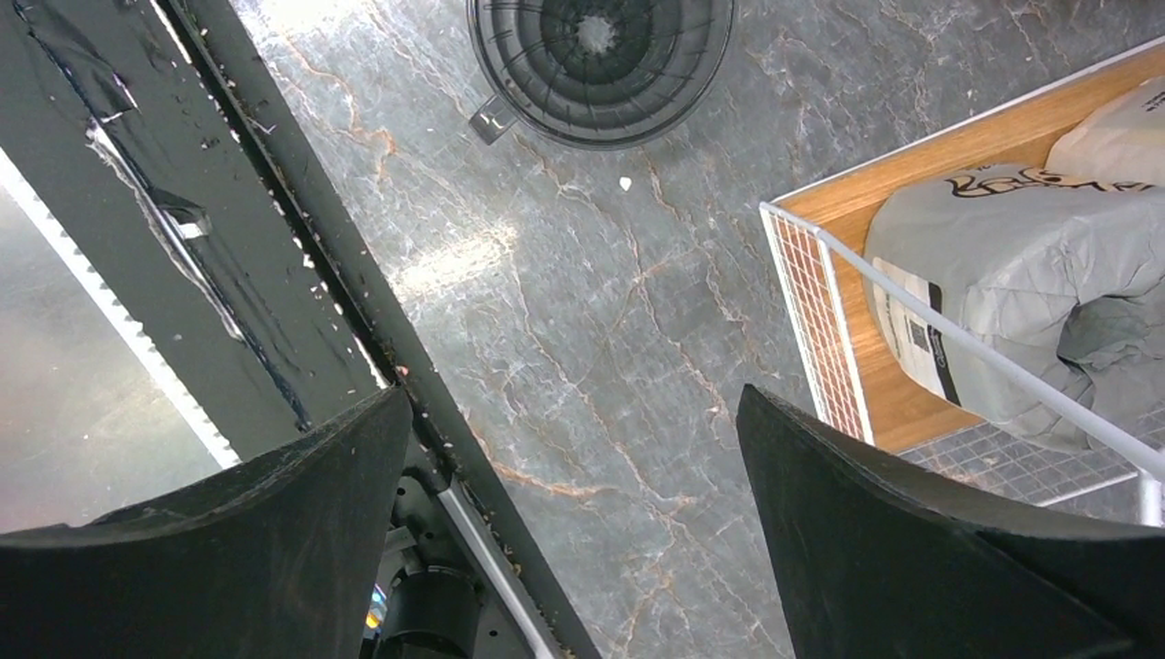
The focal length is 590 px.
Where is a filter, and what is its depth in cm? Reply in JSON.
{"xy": [601, 67], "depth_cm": 29.4}
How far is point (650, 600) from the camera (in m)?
0.447
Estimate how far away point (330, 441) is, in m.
0.107
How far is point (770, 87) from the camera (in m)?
0.317
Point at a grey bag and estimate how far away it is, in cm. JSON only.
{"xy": [1021, 246], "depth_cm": 23.1}
